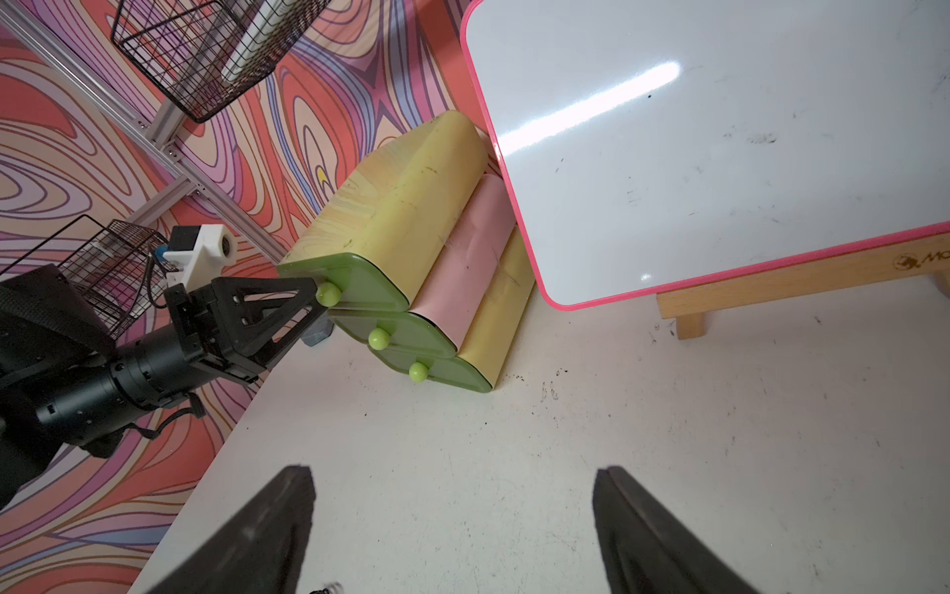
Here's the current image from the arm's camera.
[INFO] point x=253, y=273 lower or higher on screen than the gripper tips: higher
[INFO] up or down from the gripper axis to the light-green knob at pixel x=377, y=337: down
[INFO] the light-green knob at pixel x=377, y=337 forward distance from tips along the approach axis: 25 centimetres
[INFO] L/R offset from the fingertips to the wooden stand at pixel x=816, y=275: right by 25 centimetres
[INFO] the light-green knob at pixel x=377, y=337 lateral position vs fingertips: left by 9 centimetres
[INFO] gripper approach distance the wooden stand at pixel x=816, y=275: 16 centimetres
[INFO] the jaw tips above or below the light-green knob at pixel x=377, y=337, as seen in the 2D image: below
